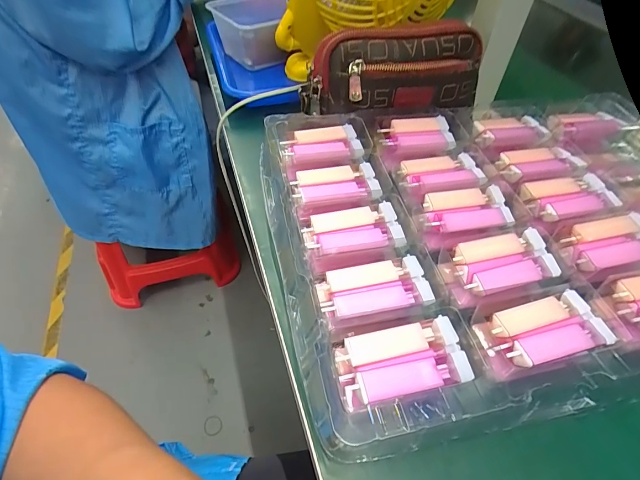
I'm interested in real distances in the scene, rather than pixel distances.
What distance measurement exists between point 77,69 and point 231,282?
0.720 metres

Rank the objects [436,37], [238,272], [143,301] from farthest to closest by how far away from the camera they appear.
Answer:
[238,272]
[143,301]
[436,37]

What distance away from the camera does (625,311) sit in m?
0.256

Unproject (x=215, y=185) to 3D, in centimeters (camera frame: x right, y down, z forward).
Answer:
(-33.1, -17.2, 118.2)

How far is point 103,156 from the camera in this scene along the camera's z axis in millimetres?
784

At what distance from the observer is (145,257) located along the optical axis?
1131 mm

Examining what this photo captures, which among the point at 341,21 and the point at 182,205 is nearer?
the point at 341,21

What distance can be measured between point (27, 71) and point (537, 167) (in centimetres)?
83.4

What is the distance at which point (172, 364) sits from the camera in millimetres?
1035

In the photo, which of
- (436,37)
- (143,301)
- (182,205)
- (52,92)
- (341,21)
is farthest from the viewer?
(143,301)

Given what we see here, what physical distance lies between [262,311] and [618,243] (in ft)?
3.127

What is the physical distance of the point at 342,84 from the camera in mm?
363

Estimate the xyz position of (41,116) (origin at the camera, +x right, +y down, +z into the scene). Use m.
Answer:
(-0.536, -0.237, 0.720)

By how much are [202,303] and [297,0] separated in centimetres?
92.7

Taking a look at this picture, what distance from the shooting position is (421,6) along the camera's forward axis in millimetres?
414

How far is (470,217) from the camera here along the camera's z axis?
30.1cm

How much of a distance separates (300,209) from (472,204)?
0.465 ft

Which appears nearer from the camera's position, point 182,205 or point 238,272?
point 182,205

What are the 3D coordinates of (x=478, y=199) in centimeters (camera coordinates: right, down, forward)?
(13.2, -3.4, 31.1)

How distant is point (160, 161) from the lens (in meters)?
0.818

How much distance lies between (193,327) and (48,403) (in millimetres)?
938

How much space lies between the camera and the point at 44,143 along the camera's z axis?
30.57 inches

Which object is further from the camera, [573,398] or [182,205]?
[182,205]
